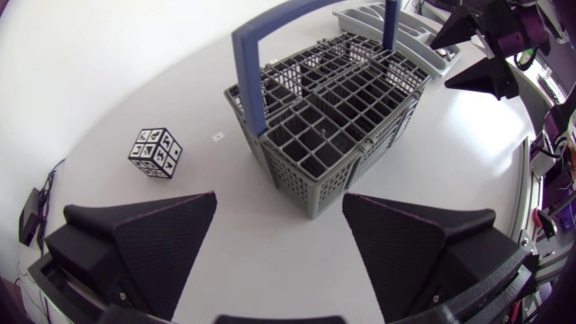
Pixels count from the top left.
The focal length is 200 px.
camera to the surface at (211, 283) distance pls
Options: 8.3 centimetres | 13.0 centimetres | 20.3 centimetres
20.3 centimetres
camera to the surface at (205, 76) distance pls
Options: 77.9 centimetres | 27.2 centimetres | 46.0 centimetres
46.0 centimetres
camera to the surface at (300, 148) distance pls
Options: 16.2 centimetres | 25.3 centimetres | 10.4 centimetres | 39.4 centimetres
16.2 centimetres
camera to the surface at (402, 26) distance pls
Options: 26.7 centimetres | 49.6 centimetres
49.6 centimetres
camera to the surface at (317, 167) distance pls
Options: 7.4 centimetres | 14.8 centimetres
14.8 centimetres
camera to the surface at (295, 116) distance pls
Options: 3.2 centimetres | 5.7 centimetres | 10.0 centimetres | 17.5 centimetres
17.5 centimetres
